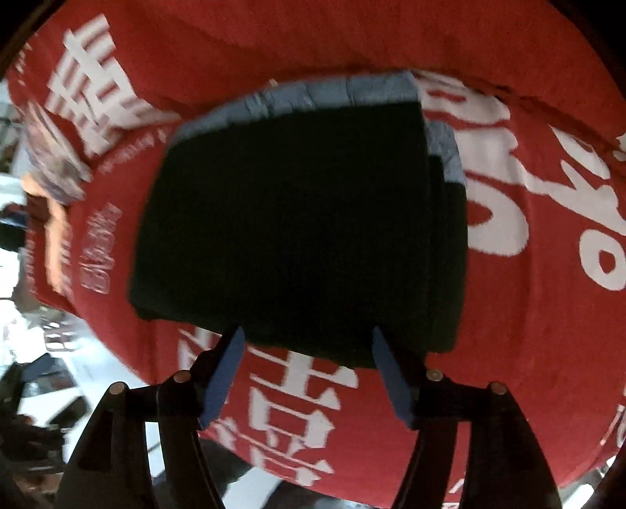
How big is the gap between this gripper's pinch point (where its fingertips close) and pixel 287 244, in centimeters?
5.0

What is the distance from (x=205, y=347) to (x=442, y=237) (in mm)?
231

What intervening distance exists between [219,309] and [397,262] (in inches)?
4.25

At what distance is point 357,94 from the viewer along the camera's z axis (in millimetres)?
125

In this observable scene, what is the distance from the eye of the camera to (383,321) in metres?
0.112

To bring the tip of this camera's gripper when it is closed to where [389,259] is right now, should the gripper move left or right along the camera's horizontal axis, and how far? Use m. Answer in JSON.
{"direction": "right", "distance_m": 0.039}

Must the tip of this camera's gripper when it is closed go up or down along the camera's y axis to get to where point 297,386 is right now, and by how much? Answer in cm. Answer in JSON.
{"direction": "down", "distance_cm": 6.5}

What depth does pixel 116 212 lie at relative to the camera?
12.89 inches

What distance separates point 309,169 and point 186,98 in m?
0.277

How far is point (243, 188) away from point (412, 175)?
0.105m

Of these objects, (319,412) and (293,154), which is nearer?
(293,154)

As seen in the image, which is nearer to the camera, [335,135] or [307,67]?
[335,135]

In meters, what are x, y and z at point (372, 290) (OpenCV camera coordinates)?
(0.031, 0.012, 0.114)

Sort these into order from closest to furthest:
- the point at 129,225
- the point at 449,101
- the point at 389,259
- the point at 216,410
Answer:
the point at 216,410
the point at 389,259
the point at 449,101
the point at 129,225

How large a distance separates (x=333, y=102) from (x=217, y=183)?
0.099m

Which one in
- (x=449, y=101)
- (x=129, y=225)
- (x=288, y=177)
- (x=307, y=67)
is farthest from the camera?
(x=129, y=225)

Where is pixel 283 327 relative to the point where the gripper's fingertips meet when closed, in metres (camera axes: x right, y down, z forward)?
(-0.014, -0.004, -0.003)

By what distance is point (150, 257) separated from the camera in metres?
0.173

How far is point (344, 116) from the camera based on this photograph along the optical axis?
13.0 cm

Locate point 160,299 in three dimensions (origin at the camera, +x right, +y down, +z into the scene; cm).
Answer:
(-11.8, 2.6, 16.5)

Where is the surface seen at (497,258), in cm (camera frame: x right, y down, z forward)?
(14.5, -0.6, 14.1)

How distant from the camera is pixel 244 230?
14.2 centimetres

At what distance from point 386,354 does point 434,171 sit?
10.9 centimetres

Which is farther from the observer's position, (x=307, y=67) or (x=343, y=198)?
(x=307, y=67)

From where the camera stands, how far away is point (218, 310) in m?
0.143

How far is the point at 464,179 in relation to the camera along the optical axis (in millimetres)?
131

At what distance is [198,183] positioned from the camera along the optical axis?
165mm
